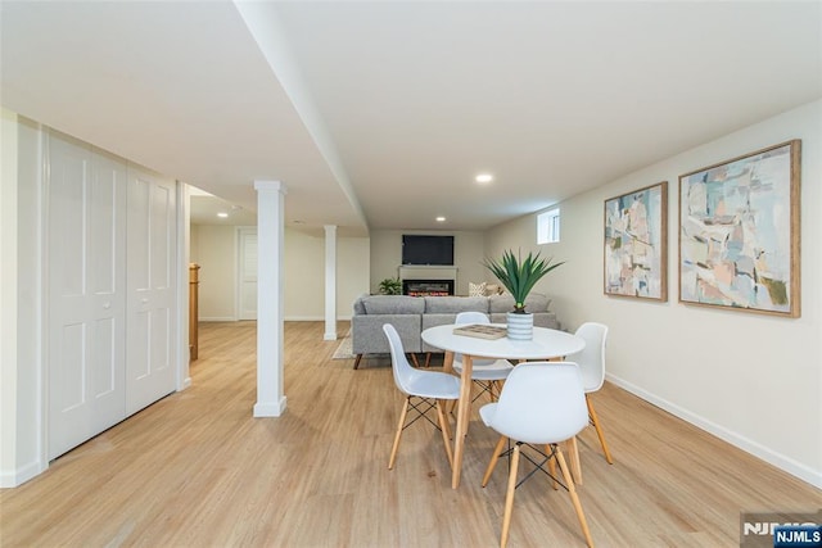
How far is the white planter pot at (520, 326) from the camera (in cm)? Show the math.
Edge pixels: (520, 312), (520, 341)
Real size ≈ 18.0 cm
Apparent size = 341 - 312 = 29 px
Focal length ≈ 340 px
Depth = focal length × real size / apparent size = 340 × 18.0 / 29 = 211.0 cm
